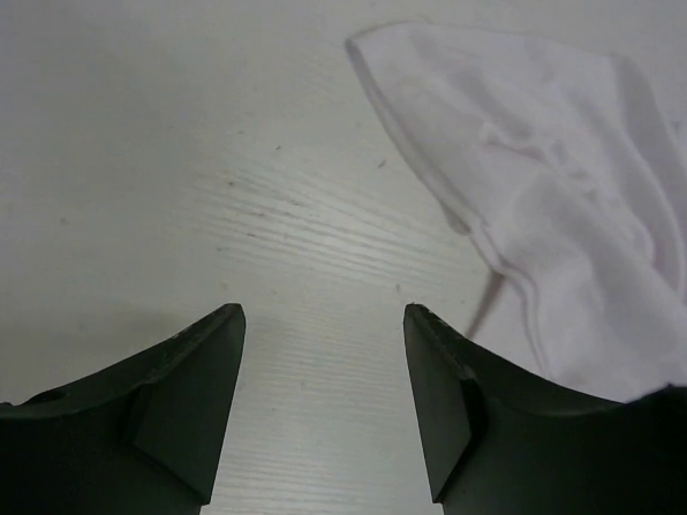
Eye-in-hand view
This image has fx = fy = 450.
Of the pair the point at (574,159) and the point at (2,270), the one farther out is the point at (574,159).
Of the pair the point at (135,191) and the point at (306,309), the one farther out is the point at (306,309).
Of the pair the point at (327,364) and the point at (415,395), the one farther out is the point at (327,364).
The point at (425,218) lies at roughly 24.5 cm from the camera.
